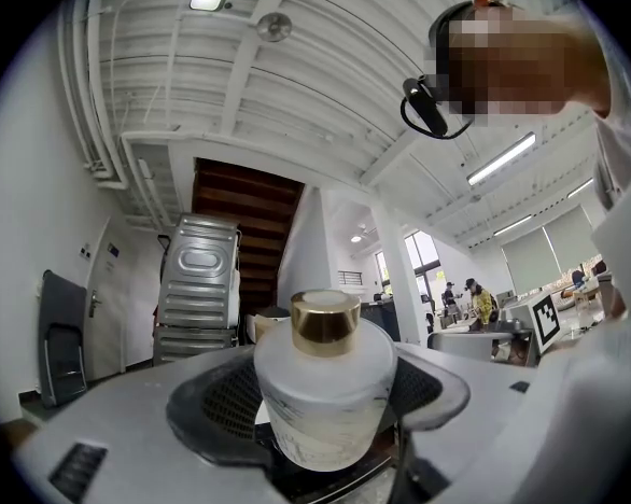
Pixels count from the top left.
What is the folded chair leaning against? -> The folded chair is leaning against the white wall on the left.
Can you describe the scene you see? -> A whitish bottle with a shiny metallic top stands right in front of me, between the dark parts of my gripper. Behind it is a large, bright indoor space with a white beamed ceiling, a staircase and a stack of silvery ribbed panels or cases. A person with a blurred face leans in at the upper right, and a few other people are in the background.
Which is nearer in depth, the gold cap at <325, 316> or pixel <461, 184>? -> The gold cap at <325, 316>.
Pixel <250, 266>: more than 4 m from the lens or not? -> No.
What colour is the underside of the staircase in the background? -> The underside of the staircase is reddish brown.
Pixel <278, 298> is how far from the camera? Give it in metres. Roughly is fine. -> 2.7 m.
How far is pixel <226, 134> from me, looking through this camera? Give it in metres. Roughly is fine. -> 1.2 m.
